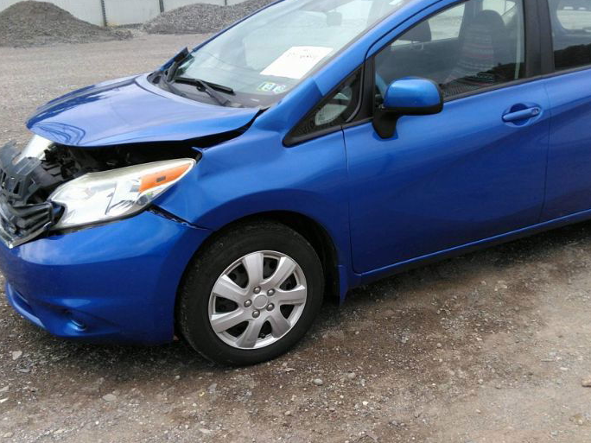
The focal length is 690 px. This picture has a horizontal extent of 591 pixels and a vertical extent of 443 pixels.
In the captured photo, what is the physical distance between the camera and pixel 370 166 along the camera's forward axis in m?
3.40

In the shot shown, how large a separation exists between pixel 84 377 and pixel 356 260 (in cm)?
144

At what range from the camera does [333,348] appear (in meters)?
3.58

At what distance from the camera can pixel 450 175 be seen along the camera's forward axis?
3648mm

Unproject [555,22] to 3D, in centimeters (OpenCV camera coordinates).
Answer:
(154, -119, 404)

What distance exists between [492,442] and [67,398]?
1901mm

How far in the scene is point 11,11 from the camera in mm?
23095

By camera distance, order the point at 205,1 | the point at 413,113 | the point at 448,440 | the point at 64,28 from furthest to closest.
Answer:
the point at 205,1
the point at 64,28
the point at 413,113
the point at 448,440

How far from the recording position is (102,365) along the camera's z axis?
3481 mm

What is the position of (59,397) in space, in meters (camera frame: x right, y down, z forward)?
(-1.08, 0.81, 3.23)

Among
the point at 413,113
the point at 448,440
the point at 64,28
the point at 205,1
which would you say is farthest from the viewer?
the point at 205,1

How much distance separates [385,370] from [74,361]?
60.9 inches

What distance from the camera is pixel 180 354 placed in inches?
140

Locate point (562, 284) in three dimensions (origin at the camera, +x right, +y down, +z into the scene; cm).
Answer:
(167, 39, 423)

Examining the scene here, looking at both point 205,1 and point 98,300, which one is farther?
point 205,1

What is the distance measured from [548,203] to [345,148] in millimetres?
1525

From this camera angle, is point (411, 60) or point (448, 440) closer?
point (448, 440)

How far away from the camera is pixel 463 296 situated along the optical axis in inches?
162

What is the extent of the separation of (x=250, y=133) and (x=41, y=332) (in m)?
1.63

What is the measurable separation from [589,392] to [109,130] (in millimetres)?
2528

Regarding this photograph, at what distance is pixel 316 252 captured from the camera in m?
3.49

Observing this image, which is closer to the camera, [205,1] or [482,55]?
[482,55]

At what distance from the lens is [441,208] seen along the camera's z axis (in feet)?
12.1
